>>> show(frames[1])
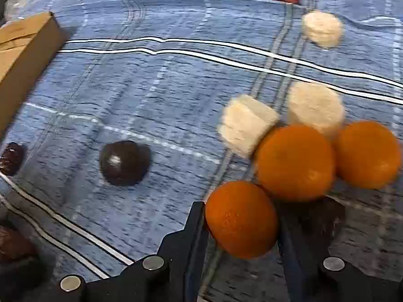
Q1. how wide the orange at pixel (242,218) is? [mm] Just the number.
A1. 27

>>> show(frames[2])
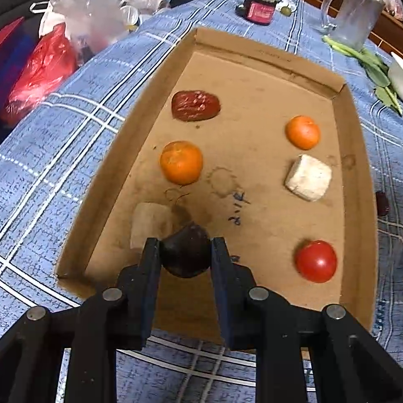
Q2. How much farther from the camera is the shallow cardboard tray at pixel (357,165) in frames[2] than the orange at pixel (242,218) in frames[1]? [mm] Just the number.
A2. 107

